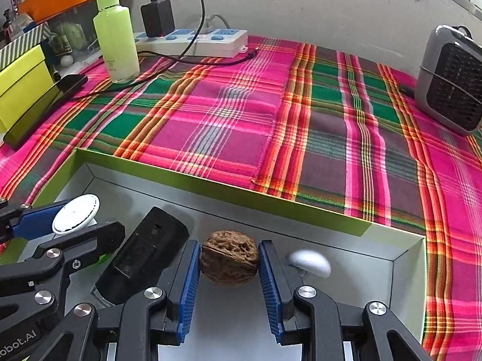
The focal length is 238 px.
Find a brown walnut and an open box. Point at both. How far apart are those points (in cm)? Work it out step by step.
Brown walnut: at (228, 257), depth ≈ 11.0 cm
Open box: at (228, 189), depth ≈ 12.6 cm
Difference across the image ≈ 3.2 cm
Depth difference = 12.6 − 11.0 = 1.6 cm
Straight-line distance = √(difference across the image² + depth difference²) = √(3.2² + 1.6²) = 3.6 cm
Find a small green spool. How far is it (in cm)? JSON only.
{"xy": [76, 214], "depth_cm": 11.7}
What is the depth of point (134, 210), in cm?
15.9
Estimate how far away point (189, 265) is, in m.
0.098
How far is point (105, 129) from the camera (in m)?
0.221
